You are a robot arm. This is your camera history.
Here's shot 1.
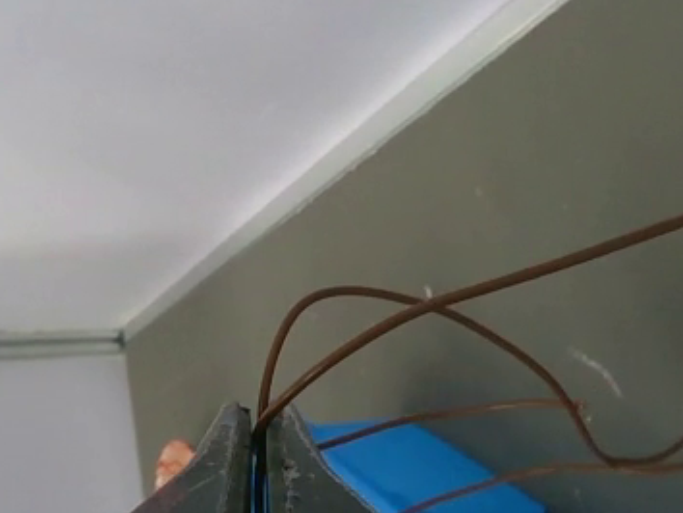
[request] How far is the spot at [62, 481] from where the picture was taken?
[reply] 926 mm
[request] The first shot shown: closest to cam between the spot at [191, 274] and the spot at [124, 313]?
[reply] The spot at [191, 274]
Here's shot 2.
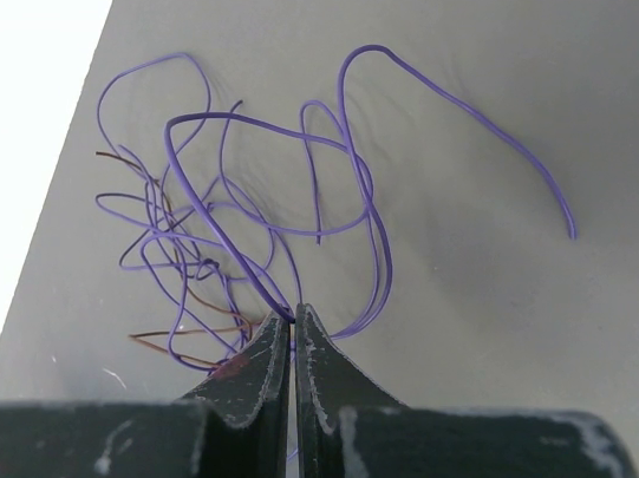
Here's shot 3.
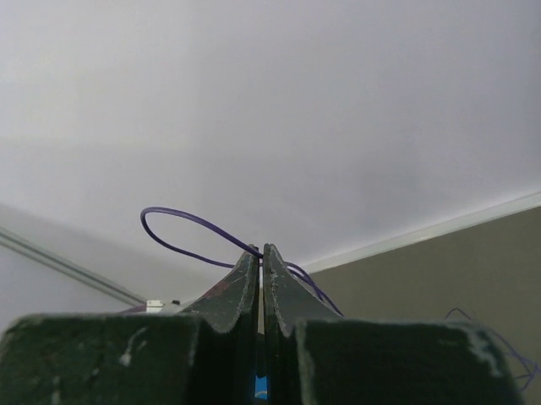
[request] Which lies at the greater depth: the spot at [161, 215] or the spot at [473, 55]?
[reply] The spot at [161, 215]
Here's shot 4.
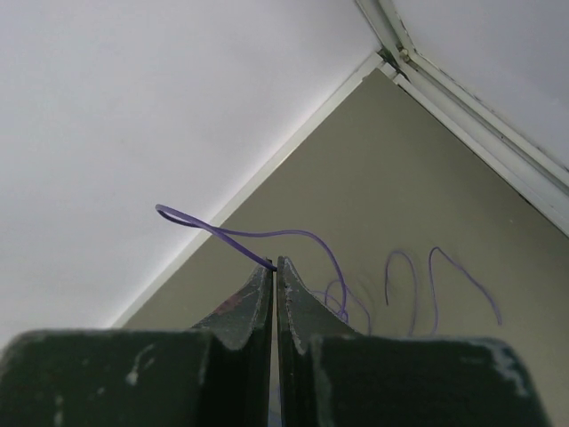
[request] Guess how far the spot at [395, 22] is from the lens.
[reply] 437 mm
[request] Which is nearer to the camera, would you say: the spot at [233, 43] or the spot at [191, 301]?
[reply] The spot at [233, 43]
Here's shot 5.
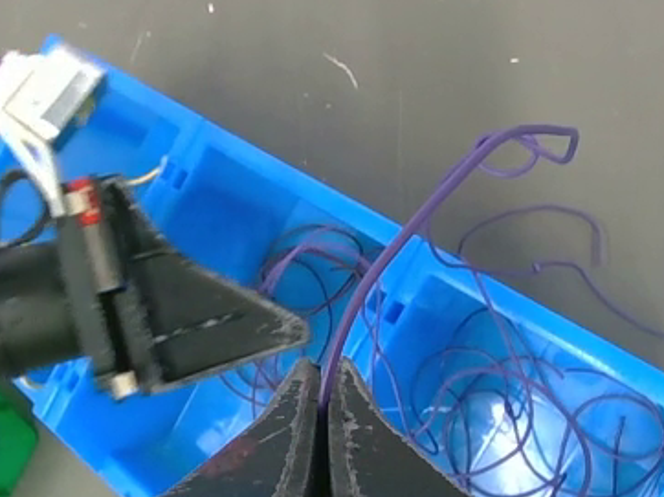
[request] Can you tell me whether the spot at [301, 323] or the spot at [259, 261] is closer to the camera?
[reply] The spot at [301, 323]
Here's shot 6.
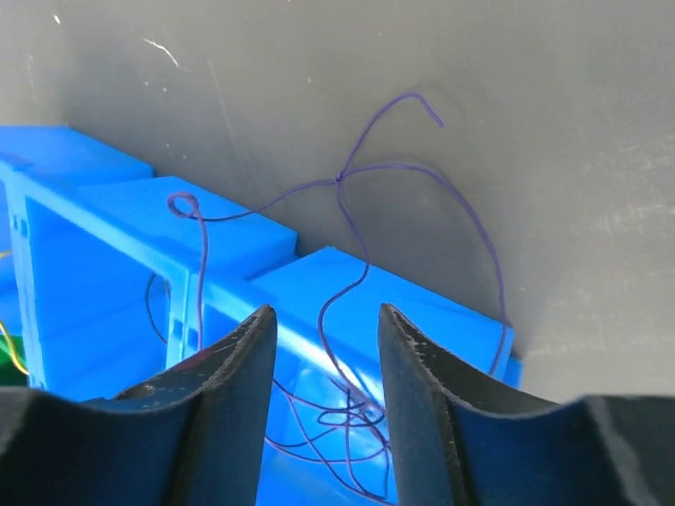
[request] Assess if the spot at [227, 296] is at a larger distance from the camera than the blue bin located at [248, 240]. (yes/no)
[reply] No
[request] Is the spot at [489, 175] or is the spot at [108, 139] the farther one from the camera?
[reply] The spot at [108, 139]
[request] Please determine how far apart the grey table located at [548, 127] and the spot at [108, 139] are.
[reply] 357 mm
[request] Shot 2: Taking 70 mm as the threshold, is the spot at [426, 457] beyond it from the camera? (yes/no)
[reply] No
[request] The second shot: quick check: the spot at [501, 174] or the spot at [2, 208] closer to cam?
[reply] The spot at [501, 174]
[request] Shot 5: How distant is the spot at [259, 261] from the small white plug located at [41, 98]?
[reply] 219 mm
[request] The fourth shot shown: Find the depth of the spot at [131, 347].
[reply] 32 mm
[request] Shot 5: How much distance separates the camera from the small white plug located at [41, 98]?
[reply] 308 mm
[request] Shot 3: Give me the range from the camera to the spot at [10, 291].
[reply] 840 mm
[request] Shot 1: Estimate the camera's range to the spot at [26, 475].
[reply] 904 mm
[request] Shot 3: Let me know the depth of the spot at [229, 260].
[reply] 848 mm
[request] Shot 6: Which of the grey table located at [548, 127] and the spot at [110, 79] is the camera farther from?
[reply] The spot at [110, 79]
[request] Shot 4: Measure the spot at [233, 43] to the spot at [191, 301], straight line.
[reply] 408 mm
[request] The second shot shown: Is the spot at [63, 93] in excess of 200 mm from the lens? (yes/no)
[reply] Yes
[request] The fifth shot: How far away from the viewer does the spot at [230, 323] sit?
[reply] 340 mm
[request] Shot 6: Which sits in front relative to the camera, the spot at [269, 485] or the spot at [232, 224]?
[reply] The spot at [232, 224]
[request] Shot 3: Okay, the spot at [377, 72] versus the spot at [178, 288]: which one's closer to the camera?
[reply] The spot at [377, 72]
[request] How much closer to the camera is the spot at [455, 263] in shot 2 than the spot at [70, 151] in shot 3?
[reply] 436 mm
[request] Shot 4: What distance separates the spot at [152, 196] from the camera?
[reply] 527 mm
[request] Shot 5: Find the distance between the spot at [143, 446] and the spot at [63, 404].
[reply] 92 mm
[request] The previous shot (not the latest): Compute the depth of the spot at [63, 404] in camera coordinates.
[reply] 420 mm
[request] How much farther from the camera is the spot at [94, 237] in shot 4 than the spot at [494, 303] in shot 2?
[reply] 358 mm
